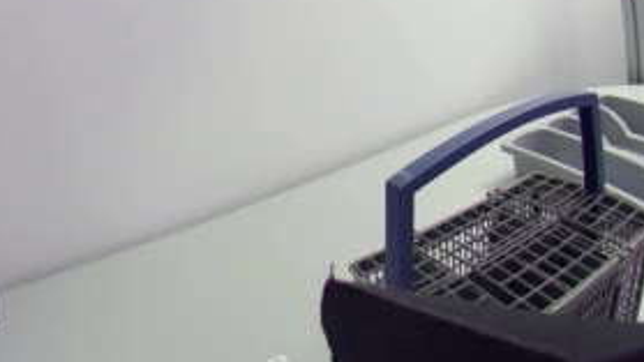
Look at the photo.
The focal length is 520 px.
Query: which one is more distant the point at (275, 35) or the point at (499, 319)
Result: point at (275, 35)
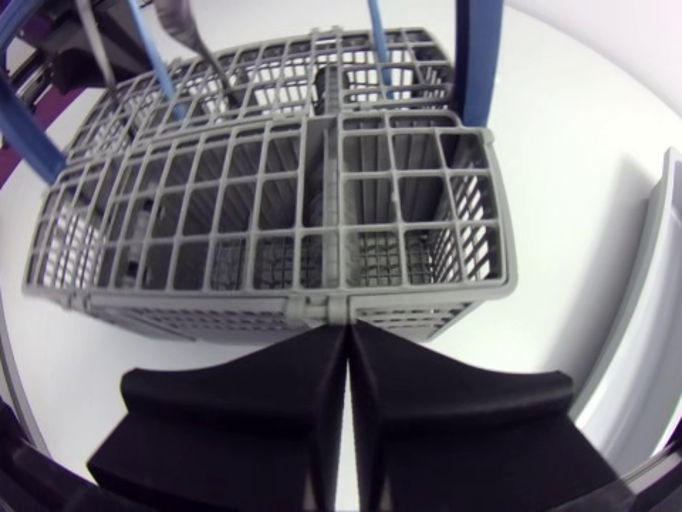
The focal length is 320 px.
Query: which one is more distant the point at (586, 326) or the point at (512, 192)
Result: point at (512, 192)
